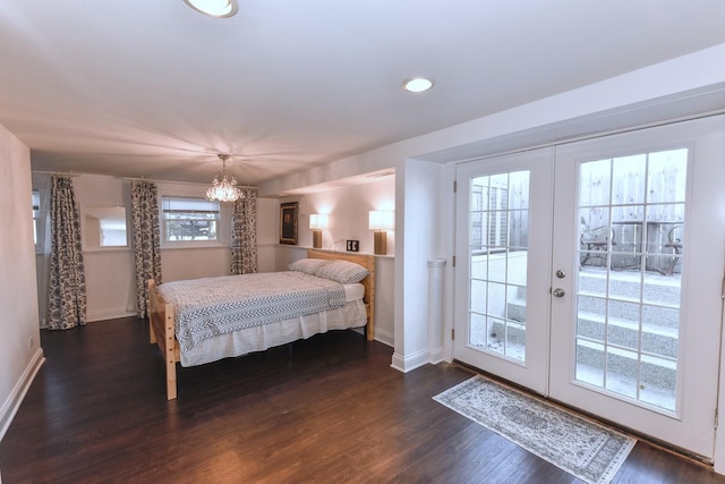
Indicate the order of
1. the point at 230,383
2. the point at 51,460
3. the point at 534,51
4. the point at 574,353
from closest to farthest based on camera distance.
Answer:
the point at 534,51 < the point at 51,460 < the point at 574,353 < the point at 230,383

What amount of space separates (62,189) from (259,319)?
11.9 feet

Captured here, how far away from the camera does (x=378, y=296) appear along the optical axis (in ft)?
13.4

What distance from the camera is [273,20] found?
132 centimetres

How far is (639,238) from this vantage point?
220 cm

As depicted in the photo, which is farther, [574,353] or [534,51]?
[574,353]

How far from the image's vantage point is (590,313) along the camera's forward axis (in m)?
2.44

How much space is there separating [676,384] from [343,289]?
9.26ft

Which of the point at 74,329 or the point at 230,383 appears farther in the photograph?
the point at 74,329

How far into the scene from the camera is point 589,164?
7.89 feet

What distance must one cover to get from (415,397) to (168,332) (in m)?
2.09

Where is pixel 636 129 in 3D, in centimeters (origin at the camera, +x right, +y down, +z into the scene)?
(177, -72, 215)

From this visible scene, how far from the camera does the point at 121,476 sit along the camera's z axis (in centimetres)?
187

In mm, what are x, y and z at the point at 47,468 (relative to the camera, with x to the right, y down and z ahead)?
(-1817, 1304, 1918)

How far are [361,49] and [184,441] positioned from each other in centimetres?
257

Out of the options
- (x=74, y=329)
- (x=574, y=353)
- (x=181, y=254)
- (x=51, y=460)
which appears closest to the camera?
(x=51, y=460)

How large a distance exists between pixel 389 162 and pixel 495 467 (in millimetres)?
2569

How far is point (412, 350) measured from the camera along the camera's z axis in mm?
3293

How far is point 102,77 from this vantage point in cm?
180

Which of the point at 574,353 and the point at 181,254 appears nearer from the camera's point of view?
the point at 574,353

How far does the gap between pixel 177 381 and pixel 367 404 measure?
179 centimetres

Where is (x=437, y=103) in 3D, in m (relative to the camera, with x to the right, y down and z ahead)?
(0.50, -0.92, 2.22)

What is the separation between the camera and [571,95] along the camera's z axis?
6.54ft
